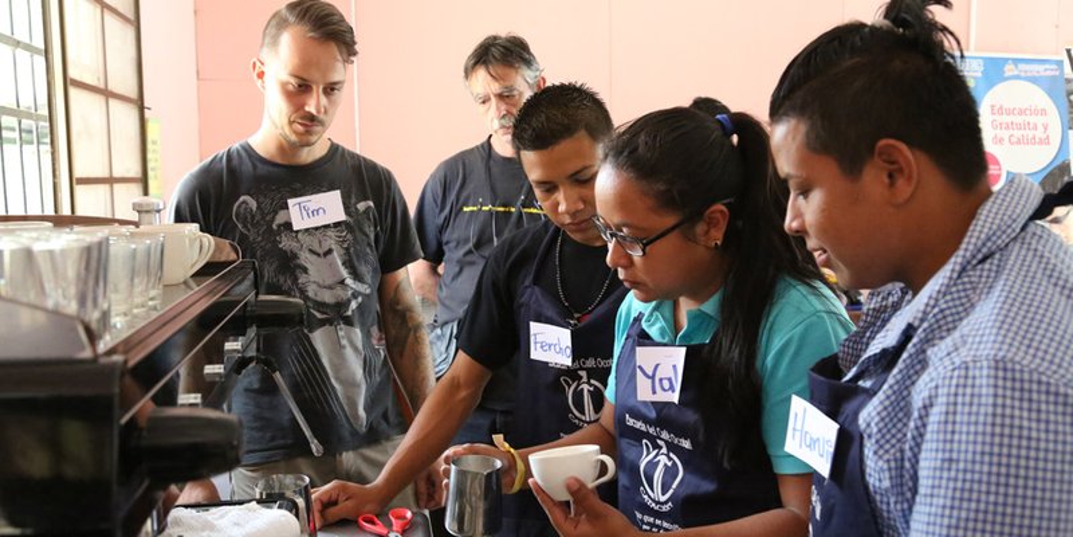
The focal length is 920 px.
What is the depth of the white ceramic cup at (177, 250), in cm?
127.1
